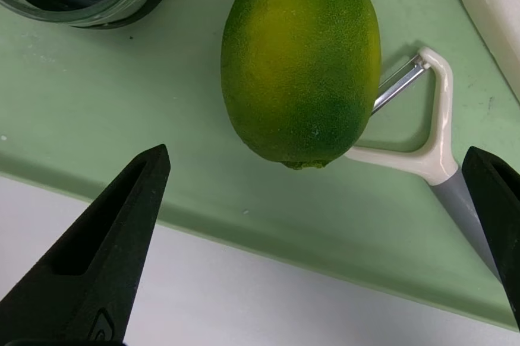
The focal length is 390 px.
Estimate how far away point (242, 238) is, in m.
0.216
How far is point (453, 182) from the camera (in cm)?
19.4
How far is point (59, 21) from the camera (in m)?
0.144
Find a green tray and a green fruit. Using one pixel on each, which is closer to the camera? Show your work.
Green tray: at (52, 98), depth ≈ 19.8 cm
Green fruit: at (300, 59), depth ≈ 13.2 cm
Compare the depths: 13.2 < 19.8
Closer to the camera: green fruit
